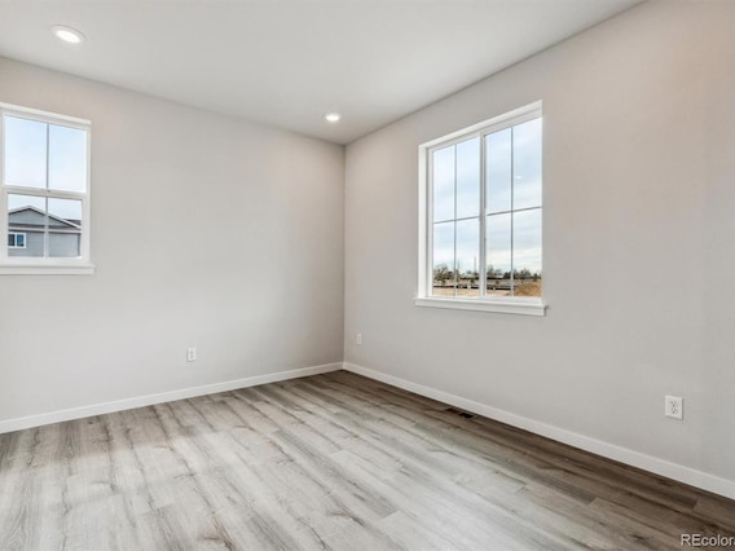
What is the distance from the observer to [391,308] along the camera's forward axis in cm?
415

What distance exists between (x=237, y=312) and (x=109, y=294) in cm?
115

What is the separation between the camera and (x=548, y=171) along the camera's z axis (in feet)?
9.32

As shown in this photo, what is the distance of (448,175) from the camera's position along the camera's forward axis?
12.2ft

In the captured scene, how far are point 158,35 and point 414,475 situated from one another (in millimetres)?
3247

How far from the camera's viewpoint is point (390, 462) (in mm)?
2413

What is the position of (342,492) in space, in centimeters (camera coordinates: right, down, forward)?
(-14, 115, 207)

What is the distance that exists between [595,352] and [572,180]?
1.15 m

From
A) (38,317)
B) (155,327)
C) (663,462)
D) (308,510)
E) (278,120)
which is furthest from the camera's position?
(278,120)

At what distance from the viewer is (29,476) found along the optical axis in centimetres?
213

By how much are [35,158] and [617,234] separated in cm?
422

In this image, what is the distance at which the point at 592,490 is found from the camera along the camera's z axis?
6.99 ft

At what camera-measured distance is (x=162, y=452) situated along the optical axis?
248 centimetres

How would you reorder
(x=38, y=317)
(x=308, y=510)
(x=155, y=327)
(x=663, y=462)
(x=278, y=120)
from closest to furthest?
(x=308, y=510), (x=663, y=462), (x=38, y=317), (x=155, y=327), (x=278, y=120)

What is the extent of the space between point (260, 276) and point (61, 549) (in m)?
2.78

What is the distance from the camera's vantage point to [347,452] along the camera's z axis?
8.33 feet

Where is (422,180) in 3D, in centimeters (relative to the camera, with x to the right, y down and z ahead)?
(54, -94, 389)

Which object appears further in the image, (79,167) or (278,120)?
(278,120)

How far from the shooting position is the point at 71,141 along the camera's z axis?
3074 mm

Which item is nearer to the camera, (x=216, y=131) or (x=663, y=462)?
(x=663, y=462)

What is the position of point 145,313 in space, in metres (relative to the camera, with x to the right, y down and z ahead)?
(-1.96, 0.34, 3.36)

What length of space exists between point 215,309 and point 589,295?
10.4ft

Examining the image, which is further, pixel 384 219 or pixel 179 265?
pixel 384 219
